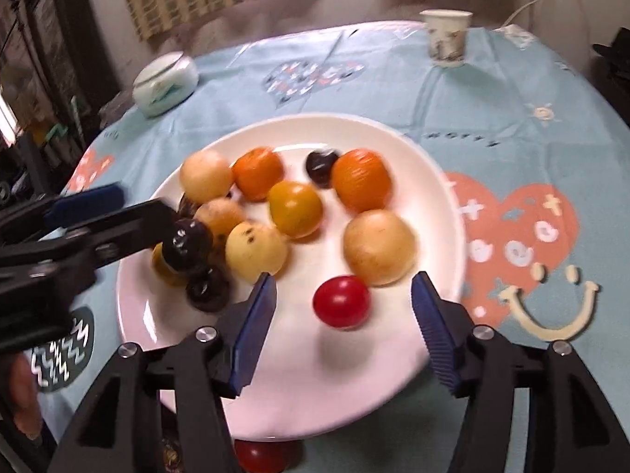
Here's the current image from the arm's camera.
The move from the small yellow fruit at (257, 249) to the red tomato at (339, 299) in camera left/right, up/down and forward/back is 49 mm right, 23 mm down and 20 mm back.
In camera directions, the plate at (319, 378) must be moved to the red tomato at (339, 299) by 12 mm right, 48 mm up and 4 mm forward.
